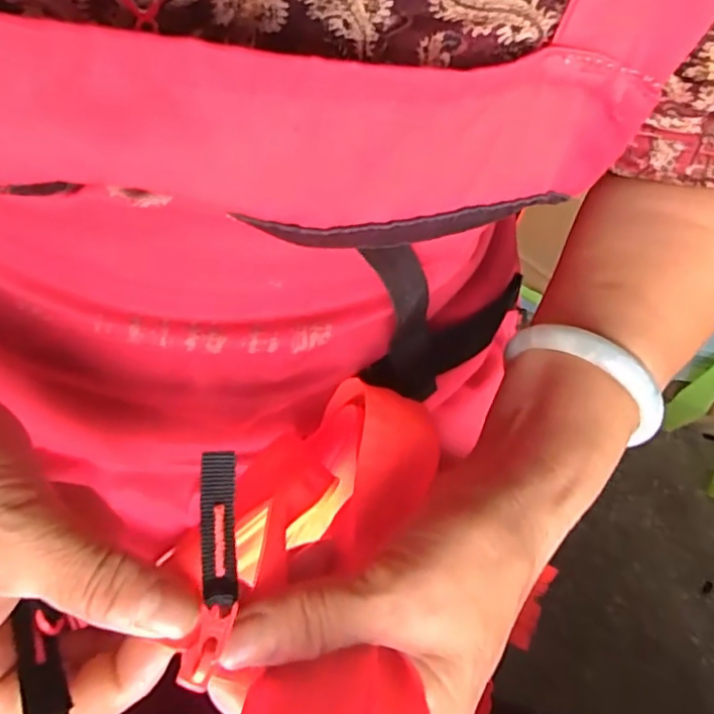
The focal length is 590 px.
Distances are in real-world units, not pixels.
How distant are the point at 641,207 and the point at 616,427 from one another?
0.11m

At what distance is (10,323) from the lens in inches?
9.26

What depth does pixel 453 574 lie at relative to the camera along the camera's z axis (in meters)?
0.18

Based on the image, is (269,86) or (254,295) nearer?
(269,86)

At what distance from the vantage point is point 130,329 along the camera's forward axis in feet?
0.77

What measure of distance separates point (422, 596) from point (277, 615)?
4.6 cm

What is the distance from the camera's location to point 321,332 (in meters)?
0.26

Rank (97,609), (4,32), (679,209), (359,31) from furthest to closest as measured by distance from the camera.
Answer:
(679,209), (97,609), (359,31), (4,32)

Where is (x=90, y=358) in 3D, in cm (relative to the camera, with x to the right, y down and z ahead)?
(-10.9, 0.0, 24.1)

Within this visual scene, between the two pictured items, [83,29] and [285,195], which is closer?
[83,29]

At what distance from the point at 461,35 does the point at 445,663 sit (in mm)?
179

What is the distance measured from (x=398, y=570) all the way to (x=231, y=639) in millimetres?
56

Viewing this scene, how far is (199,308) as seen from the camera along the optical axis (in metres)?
0.23

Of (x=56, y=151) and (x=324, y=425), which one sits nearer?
(x=56, y=151)

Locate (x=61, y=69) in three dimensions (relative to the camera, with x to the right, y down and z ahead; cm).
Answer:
(-6.4, -6.2, 12.4)

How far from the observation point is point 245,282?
232 mm

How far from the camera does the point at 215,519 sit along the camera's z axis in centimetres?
19.5

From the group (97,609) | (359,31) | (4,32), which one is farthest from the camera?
(97,609)

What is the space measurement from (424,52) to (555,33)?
0.110 ft

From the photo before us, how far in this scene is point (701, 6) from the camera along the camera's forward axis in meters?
0.14

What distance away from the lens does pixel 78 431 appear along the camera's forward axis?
10.66 inches

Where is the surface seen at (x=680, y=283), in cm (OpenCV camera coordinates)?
(13.9, -3.2, 25.7)

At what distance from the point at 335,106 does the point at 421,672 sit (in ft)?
0.54
